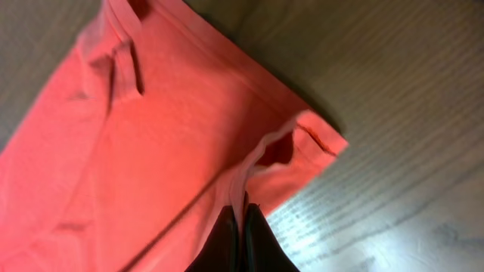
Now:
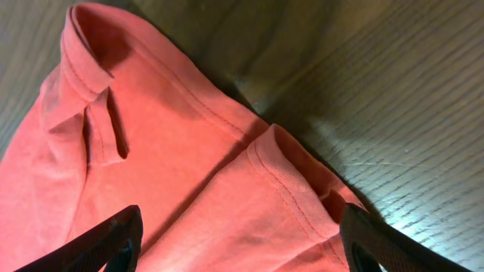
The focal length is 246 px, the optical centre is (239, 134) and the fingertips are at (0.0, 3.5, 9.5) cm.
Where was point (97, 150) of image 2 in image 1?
[119, 89]
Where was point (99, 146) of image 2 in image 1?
[121, 86]
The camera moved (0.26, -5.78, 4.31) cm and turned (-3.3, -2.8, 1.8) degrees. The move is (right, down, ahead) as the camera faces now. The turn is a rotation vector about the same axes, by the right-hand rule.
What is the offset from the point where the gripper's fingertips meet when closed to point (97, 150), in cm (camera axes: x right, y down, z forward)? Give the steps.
Match in image 1: (119, 89)
Lens distortion: small
Without the rotation = (119, 89) rotated by (3.3, 2.8, -1.8) degrees = (131, 79)
Shift in y = 79 − 150 = -71 px
Pixels from centre = 79 − 134 = -55 px
Depth = (focal length × move down − pixels from centre × move ahead) / shift = (246 × (-5.78) − (-55) × 4.31) / (-71) = (-1421.88 − (-237.05)) / (-71) = -1184.83 / (-71) = 16.7 cm
Right of the camera = (x − centre x) × depth / focal length = (97 − 239) × 16.7 / 246 = -9.6 cm
Down from the camera = (y − centre y) × depth / focal length = (150 − 134) × 16.7 / 246 = 1.1 cm
Offset = (right, down, depth) − fingertips = (-9.6, 1.1, 16.7) − (0.0, 3.5, 9.5) = (-9.6, -2.4, 7.2) cm
Would the fingertips close on that exact spot? no
